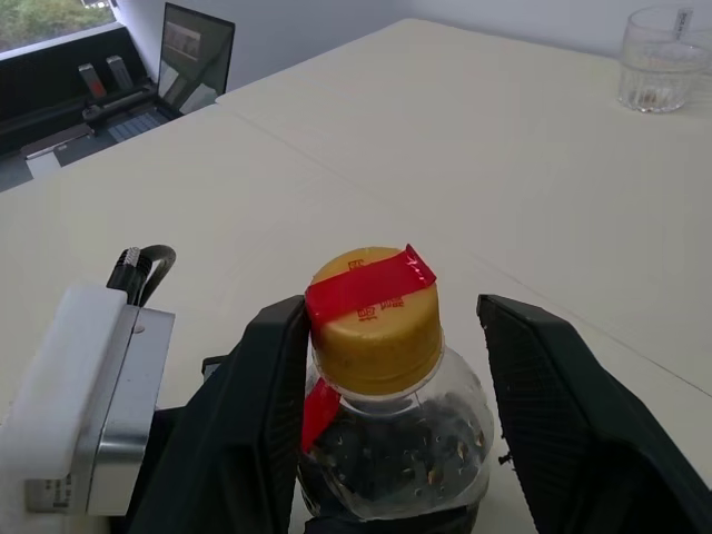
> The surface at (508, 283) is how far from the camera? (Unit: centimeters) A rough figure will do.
about 31 cm
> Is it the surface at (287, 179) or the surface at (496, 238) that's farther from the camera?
the surface at (287, 179)
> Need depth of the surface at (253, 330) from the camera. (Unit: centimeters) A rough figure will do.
about 8 cm
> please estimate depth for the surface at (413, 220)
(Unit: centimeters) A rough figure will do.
about 37 cm
